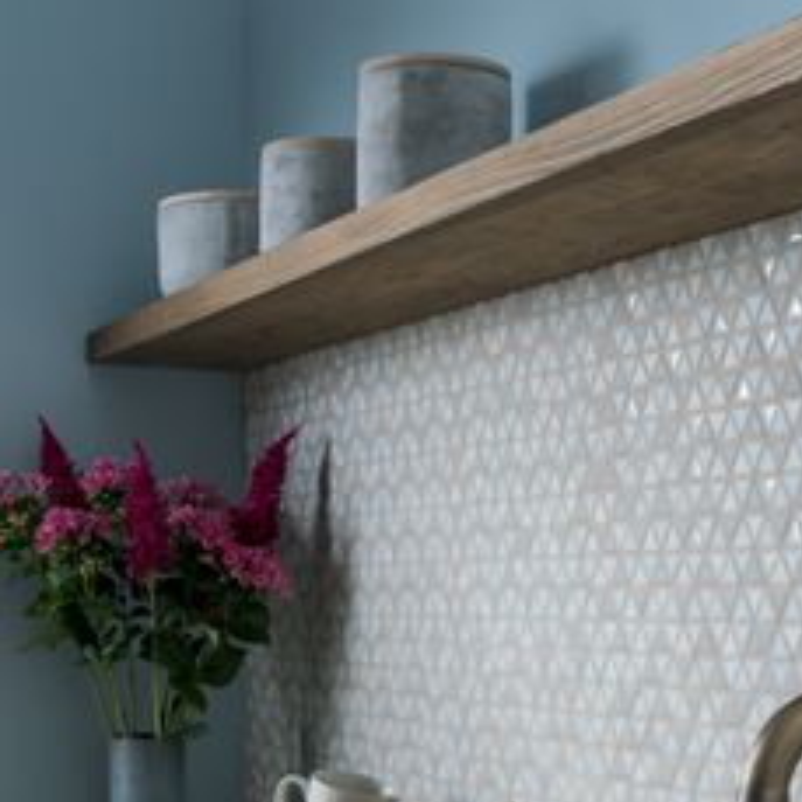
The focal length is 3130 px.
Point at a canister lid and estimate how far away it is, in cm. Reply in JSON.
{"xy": [436, 61], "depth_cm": 251.9}
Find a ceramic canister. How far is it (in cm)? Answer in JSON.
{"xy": [425, 117], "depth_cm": 252.2}
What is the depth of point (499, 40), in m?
2.677
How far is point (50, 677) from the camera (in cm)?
320.6
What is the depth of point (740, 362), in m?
2.415
